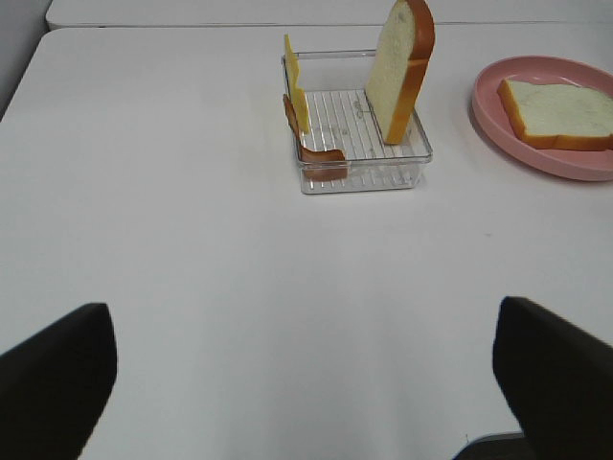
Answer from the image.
Measured in 3D, the distance from the spot at pixel (x=45, y=352) to the spot at pixel (x=304, y=119) is 46.5 cm.
The spot at pixel (x=323, y=239) has a depth from the camera of 44.6 cm.
The image puts the spot at pixel (x=304, y=119) at a depth of 53.5 cm.
The camera sees the spot at pixel (x=143, y=264) at a depth of 41.8 cm.
